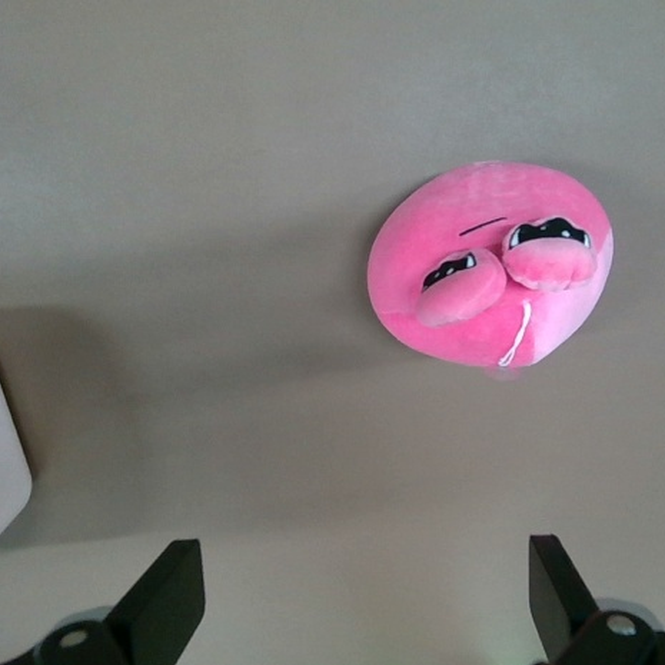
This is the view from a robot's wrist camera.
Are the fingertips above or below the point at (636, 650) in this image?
The fingertips appear above the point at (636, 650) in the image.
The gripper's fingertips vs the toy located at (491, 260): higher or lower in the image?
In the image, the gripper's fingertips appear lower than the toy located at (491, 260).
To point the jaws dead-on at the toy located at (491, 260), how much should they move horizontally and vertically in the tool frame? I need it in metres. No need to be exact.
Shift 0.07 m to the right and 0.09 m up.
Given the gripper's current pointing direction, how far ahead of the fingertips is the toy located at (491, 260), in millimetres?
That'd be 182 mm.
